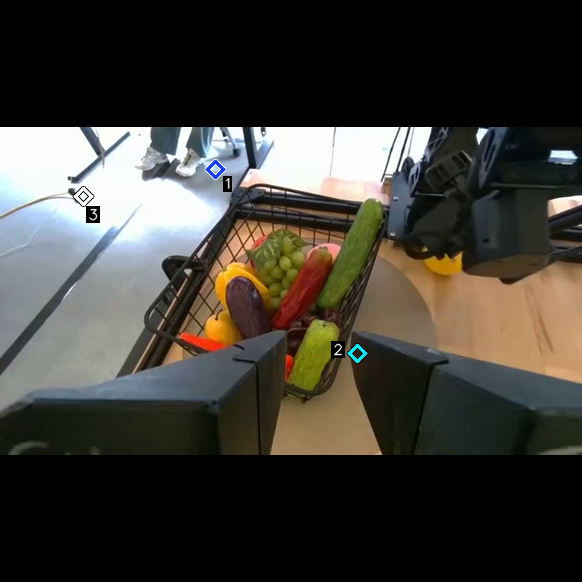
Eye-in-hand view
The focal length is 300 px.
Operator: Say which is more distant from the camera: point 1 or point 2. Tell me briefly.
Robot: Point 1.
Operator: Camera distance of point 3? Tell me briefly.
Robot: Close to 7.0ft.
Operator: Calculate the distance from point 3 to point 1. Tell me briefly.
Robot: approx 3.2ft
